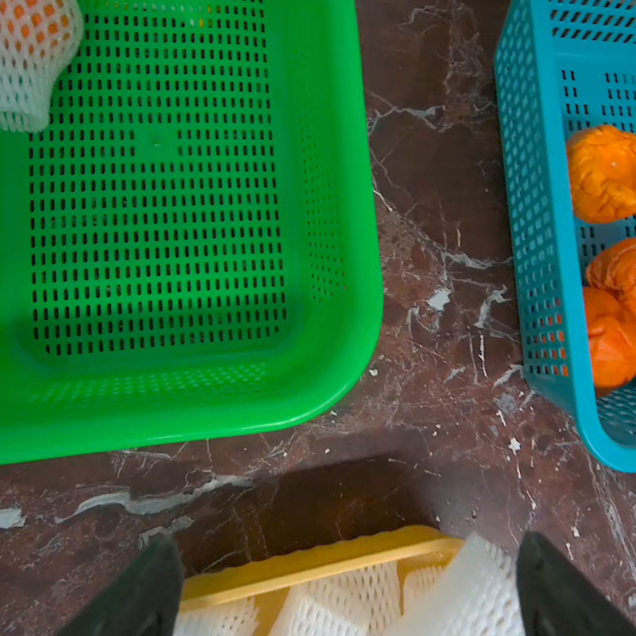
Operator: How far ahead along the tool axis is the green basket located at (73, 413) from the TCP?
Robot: 10.4 centimeters.
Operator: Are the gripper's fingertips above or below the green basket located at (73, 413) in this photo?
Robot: Below.
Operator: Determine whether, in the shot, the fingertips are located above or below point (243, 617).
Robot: Above.
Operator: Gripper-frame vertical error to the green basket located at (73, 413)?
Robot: 4.5 centimeters down.
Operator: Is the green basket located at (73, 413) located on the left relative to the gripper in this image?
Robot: Yes.
